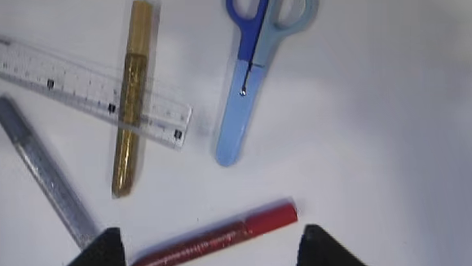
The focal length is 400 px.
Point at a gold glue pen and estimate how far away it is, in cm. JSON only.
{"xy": [131, 95], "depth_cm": 26.3}
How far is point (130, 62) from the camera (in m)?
0.259
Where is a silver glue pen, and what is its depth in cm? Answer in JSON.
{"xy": [46, 171], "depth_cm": 28.8}
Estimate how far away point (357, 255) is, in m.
0.263
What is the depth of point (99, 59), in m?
0.275
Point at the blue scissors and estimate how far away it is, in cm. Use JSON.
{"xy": [253, 64], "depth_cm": 24.9}
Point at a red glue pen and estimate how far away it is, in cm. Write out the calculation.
Pixel: (213, 237)
Endpoints: (207, 231), (215, 251)
Apparent size = √((215 − 207)² + (251 − 231)²) = 22 px
True size ≈ 1.5 cm
Distance = focal length × true size ÷ apparent size = 400 × 1.5 ÷ 22 = 27.3 cm
